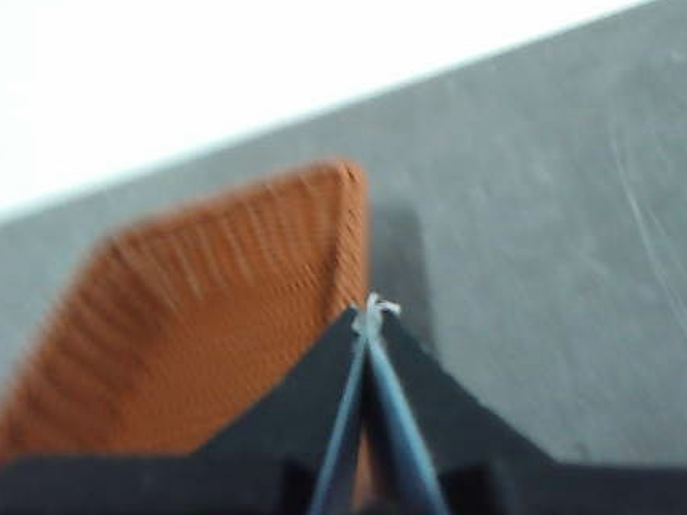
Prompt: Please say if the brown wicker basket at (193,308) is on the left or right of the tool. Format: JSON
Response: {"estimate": "left"}

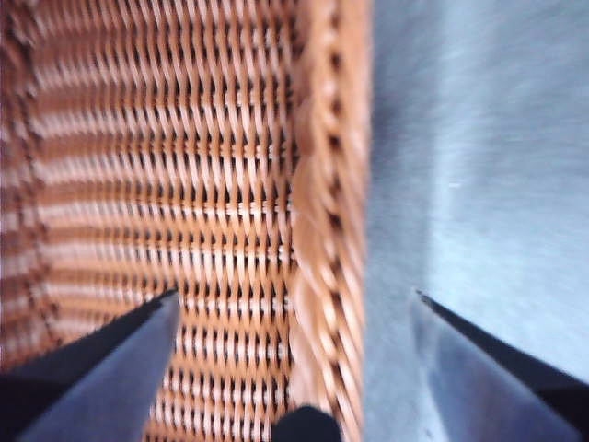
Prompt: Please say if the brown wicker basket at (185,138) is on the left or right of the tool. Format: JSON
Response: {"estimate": "left"}

